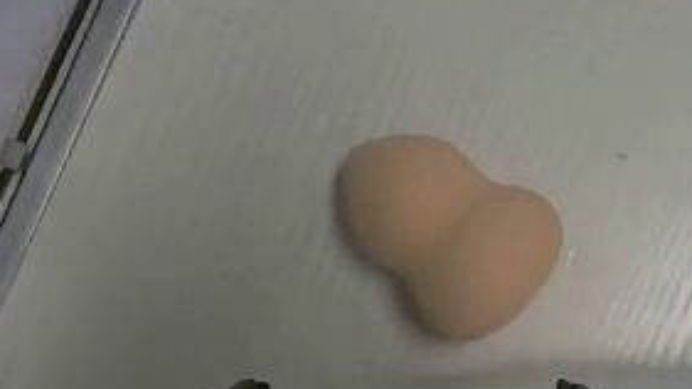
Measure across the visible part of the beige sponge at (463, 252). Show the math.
Real size ~ 5.7 cm
Edge pixels: (335, 178), (535, 295)
Size in pixels = sqrt((535 - 335)**2 + (295 - 178)**2) = 232 px
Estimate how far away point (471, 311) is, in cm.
21.7
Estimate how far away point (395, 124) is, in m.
0.252
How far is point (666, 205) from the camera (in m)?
0.249
